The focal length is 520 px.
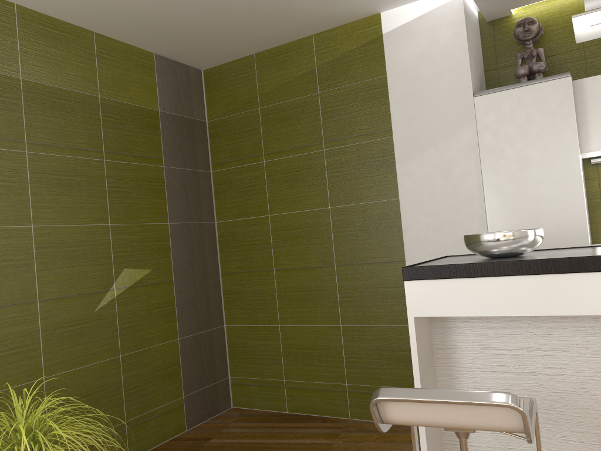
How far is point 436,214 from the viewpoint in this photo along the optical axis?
3.33 m

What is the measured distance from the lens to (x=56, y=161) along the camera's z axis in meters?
3.05

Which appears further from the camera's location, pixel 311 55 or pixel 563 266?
pixel 311 55

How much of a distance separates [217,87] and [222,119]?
270mm

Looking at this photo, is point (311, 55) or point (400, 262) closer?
point (400, 262)

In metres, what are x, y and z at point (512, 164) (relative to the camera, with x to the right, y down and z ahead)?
(1.26, -0.36, 3.10)

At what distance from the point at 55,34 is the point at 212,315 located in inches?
87.6

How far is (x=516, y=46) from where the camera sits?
3.50 m

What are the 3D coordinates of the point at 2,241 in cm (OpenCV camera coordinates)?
(-156, 8, 273)

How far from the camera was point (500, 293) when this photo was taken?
6.11 feet

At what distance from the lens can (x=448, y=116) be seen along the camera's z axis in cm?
328

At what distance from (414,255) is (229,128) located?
1.79m

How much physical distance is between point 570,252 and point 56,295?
104 inches

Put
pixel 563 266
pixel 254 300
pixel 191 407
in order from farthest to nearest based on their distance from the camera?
pixel 254 300 → pixel 191 407 → pixel 563 266

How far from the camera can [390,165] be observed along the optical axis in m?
3.47

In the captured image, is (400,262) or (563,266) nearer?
(563,266)

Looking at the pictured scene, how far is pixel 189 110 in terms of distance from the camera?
410cm

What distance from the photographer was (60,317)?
9.76 feet

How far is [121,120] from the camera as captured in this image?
11.5ft

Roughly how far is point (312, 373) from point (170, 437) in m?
1.08

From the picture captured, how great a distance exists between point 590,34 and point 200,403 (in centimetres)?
335

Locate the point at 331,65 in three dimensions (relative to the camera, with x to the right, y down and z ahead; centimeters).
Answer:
(22, -113, 368)

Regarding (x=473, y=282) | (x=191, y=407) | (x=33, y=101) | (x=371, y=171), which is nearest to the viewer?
(x=473, y=282)
